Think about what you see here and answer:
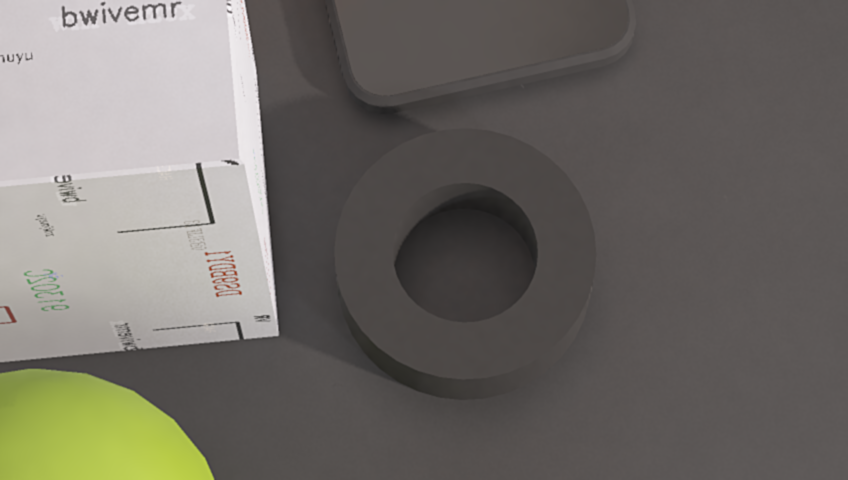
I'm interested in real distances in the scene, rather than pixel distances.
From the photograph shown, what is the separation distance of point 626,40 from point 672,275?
0.055 metres

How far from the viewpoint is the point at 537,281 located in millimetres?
611

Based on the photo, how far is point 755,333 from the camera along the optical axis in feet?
2.059

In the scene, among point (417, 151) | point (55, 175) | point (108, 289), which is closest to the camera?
point (55, 175)

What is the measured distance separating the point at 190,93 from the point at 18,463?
85mm

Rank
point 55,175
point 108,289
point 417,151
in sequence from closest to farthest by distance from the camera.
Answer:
point 55,175 < point 108,289 < point 417,151

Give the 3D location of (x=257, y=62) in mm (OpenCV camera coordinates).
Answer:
(-39, -41, 647)

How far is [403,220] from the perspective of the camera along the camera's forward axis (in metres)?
0.619

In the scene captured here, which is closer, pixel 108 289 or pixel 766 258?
pixel 108 289

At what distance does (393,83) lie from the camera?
636 millimetres

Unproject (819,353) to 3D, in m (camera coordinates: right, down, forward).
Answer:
(0.089, 0.025, 0.626)

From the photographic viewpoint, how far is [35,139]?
0.511 meters

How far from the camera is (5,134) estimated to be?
0.511 metres

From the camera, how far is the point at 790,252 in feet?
2.077

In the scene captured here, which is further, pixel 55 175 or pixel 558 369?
pixel 558 369

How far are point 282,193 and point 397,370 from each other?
0.173 ft

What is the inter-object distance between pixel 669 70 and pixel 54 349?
0.508 feet

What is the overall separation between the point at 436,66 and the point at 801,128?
0.279 ft

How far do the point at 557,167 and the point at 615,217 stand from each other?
0.024 metres

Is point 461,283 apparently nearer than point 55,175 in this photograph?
No

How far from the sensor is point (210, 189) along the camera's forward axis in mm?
523

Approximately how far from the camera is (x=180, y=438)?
0.570 meters

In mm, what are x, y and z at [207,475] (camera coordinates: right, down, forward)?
(-44, 48, 572)
